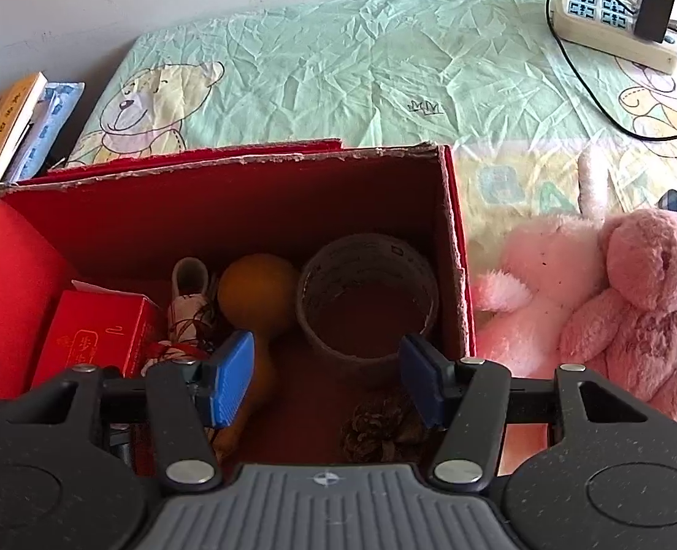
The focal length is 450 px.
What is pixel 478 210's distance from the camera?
0.34 meters

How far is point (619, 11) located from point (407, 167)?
429 millimetres

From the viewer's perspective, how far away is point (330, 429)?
0.887 feet

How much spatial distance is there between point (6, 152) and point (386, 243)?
1.558 feet

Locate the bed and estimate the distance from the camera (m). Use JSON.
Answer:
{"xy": [387, 73], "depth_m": 0.430}

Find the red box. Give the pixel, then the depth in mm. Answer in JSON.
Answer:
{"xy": [19, 271], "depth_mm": 267}

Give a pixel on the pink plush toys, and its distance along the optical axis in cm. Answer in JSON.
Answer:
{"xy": [633, 294], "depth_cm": 19.9}

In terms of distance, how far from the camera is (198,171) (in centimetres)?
22.6

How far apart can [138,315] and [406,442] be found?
0.18 meters

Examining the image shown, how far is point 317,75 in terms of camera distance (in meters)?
0.44

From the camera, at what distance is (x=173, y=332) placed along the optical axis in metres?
0.27

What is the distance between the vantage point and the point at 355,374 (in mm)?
250

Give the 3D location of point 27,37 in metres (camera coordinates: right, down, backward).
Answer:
(-0.494, -0.363, -0.528)

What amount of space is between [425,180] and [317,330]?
130mm

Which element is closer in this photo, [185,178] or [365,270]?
[185,178]

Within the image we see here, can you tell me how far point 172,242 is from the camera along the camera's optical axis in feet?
0.96

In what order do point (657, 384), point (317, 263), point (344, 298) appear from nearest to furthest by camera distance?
point (657, 384) < point (317, 263) < point (344, 298)

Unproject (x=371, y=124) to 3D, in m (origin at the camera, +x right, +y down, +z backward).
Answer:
(0.030, -0.135, -0.396)

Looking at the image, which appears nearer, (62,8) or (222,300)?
(222,300)

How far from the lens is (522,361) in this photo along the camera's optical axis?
232 millimetres
